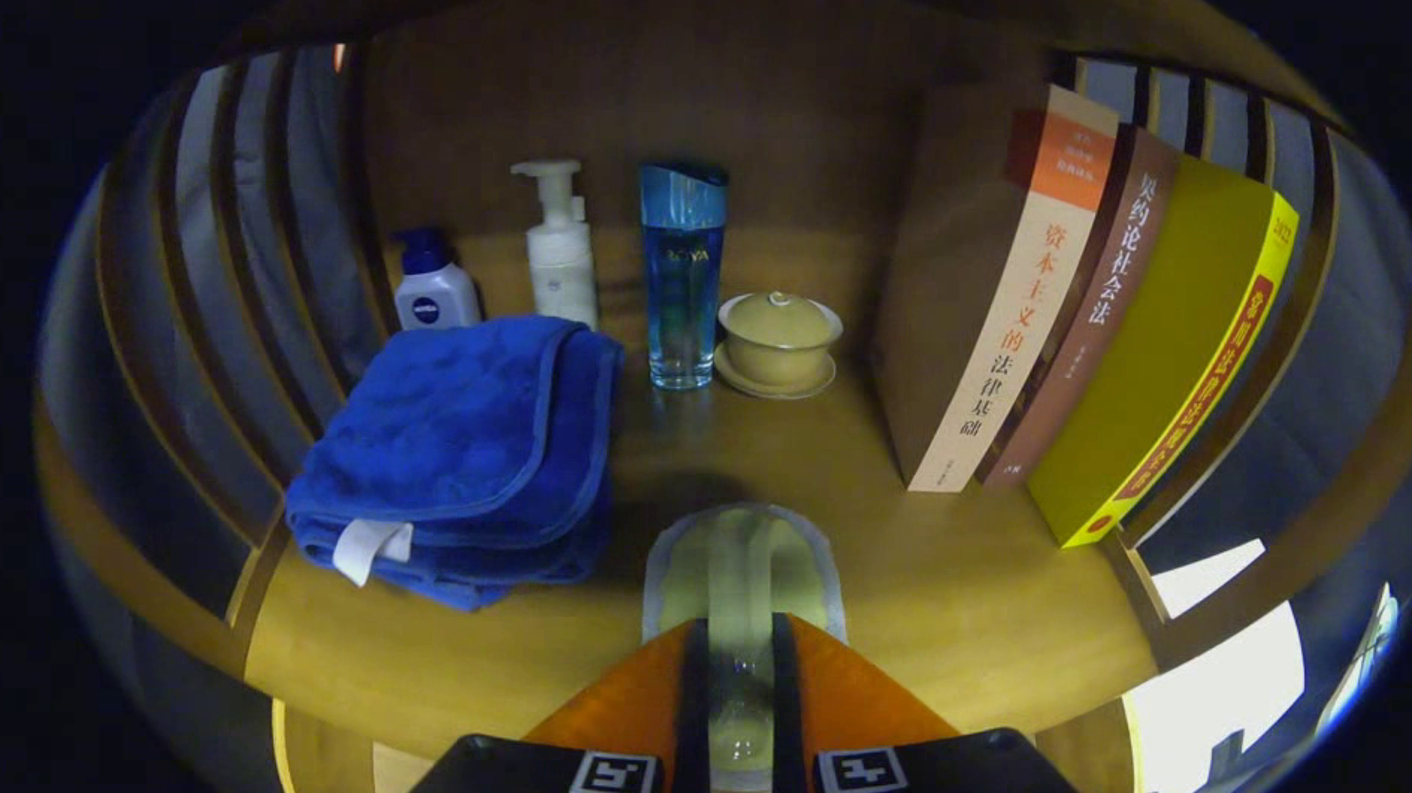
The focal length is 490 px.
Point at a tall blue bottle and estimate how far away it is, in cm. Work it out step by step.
Location: (682, 275)
Endpoints: (644, 277), (719, 277)
Size in the image = 719 - 644 = 75 px
True size ≈ 4.7 cm
Distance = focal length * true size / size in the image = 490 * 4.7 / 75 = 30.7 cm
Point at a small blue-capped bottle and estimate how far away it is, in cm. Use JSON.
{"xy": [435, 283], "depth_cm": 28.6}
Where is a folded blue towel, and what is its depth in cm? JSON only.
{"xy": [460, 453], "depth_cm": 20.1}
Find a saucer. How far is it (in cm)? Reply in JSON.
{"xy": [783, 392], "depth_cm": 34.1}
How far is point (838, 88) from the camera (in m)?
0.24
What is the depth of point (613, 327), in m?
0.37
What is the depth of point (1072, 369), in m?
0.23
